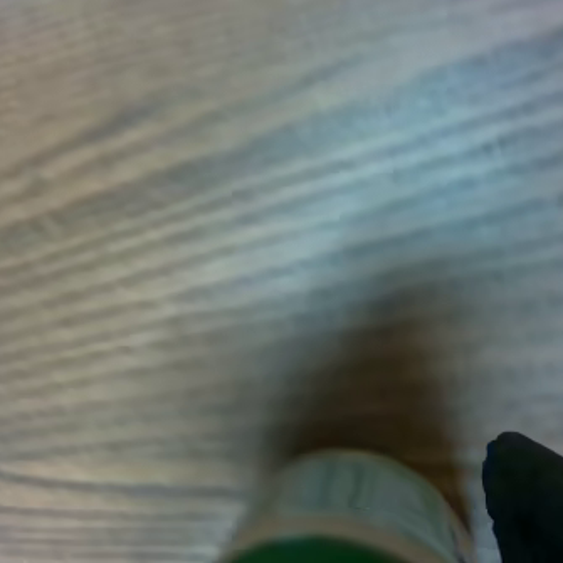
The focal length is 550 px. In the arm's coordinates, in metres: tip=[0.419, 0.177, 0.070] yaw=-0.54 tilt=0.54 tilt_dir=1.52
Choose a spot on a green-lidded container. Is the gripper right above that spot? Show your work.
Green-lidded container: pixel (350, 510)
Where the gripper would land: (295, 381)
Error right in the image ≈ 0.019 m
Error up in the image ≈ -0.018 m
Image right, in the arm's axes = (cos(yaw), sin(yaw)) = (cos(-0.54), sin(-0.54)) = (0.858, -0.514)
Image up, in the arm's axes = (-sin(yaw), cos(yaw)) = (0.514, 0.858)
Move = error right · image right + error up · image up = 0.019 · (0.858, -0.514) + (-0.018) · (0.514, 0.858) = (0.007, -0.025) m
Target = tip + move = (0.419, 0.177) + (0.007, -0.025) = (0.426, 0.152) m
Length of the move = √(0.007² + (-0.025)²) = 0.026 m
Lined up (within 0.02 m)? 0.026 ≥ 0.02, so no
